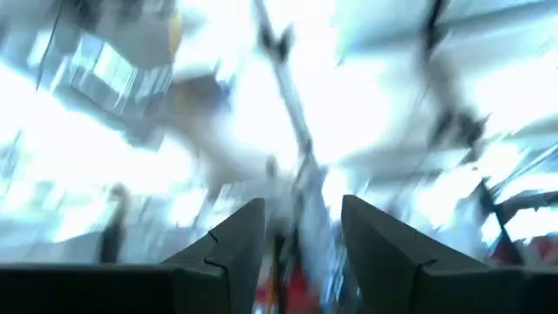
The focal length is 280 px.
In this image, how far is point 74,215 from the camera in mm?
1532

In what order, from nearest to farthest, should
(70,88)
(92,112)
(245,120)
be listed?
1. (70,88)
2. (92,112)
3. (245,120)

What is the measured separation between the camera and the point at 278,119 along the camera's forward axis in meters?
1.597

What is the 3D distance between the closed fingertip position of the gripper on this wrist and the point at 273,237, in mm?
1230

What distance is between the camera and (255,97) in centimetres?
149.1

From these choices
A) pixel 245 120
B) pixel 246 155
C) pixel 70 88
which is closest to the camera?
pixel 70 88

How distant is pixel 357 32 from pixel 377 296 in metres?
1.458

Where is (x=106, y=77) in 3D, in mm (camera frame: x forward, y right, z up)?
(1218, -759, 359)

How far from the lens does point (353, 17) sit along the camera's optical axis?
128.3 centimetres

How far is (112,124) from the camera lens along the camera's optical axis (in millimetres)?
1382

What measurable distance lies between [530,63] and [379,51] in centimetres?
77.8

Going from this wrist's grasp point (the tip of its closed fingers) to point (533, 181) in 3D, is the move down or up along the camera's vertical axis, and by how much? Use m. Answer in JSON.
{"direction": "down", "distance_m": 0.107}

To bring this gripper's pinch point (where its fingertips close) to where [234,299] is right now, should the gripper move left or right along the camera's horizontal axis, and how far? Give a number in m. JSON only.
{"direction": "left", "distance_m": 0.020}

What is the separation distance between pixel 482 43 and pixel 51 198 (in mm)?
2329

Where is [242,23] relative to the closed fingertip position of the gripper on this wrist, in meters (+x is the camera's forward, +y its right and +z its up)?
(1.093, -0.175, 0.599)

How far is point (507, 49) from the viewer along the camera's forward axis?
1392 mm

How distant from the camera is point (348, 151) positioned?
1781 millimetres

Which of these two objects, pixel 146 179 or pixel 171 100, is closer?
pixel 171 100

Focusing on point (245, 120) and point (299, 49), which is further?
point (245, 120)

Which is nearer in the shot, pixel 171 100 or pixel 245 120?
pixel 171 100

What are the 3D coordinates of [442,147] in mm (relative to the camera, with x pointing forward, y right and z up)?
(1781, 1023, 75)

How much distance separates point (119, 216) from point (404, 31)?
6.066 feet

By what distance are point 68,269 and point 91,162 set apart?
5.610 feet

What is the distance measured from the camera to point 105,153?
4.807 ft

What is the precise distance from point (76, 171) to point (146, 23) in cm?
84.8

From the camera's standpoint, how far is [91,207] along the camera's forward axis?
1582 millimetres

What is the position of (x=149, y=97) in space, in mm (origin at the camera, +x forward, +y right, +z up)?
(1367, -641, 304)
